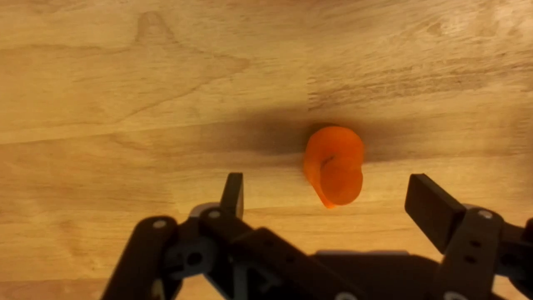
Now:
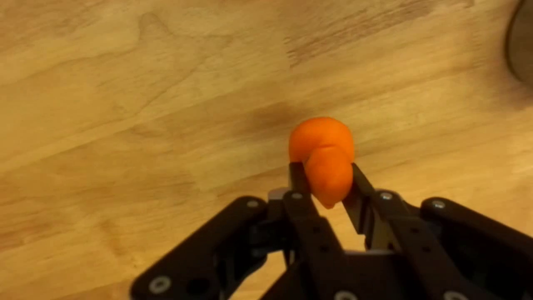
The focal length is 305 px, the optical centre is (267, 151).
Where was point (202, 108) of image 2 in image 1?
[197, 131]
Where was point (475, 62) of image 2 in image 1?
[513, 148]
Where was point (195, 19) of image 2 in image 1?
[209, 33]
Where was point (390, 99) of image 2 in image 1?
[409, 166]
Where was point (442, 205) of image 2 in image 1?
on the gripper
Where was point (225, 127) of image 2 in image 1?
[220, 156]
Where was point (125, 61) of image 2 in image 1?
[114, 61]
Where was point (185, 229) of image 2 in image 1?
hidden
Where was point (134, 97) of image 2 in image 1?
[119, 103]
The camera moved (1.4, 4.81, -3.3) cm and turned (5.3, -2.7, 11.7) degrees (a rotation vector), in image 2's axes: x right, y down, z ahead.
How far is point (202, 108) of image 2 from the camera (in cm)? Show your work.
Same point in image 1: (197, 131)
Lens distortion: small
Without the rotation = (197, 131) rotated by (-5.3, 2.7, -11.7) degrees = (212, 172)
Parallax in y = 172 - 108 = 64 px
Pixels from centre = 172 - 151 = 21 px
Depth = (focal length * move down - pixels from centre * move ahead) / parallax = (305 * 4.81 - 21 * (-3.3)) / 64 = (1467.05 - (-69.3)) / 64 = 1536.35 / 64 = 24.0 cm
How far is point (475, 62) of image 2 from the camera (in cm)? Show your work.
Same point in image 1: (513, 148)
Lens distortion: small
Without the rotation = (513, 148) rotated by (-5.3, 2.7, -11.7) degrees = (533, 123)
Parallax in y = 123 - 62 = 61 px
Pixels from centre = 123 - 151 = -28 px
Depth = (focal length * move down - pixels from centre * move ahead) / parallax = (305 * 4.81 - (-28) * (-3.3)) / 61 = (1467.05 - 92.4) / 61 = 1374.65 / 61 = 22.5 cm
